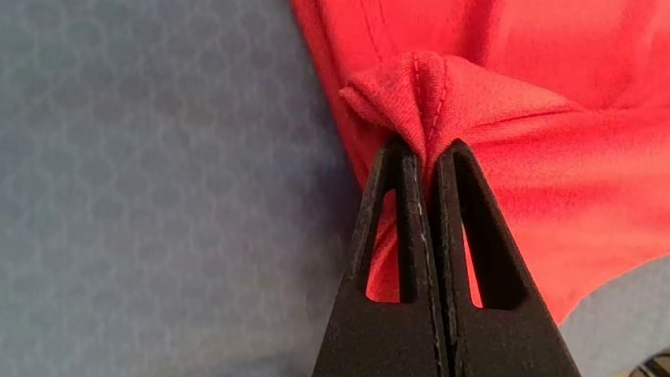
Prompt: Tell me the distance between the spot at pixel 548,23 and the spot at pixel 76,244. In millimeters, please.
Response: 161 millimetres

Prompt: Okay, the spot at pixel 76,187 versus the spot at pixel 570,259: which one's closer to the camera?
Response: The spot at pixel 76,187

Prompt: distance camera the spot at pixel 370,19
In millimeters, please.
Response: 144 millimetres

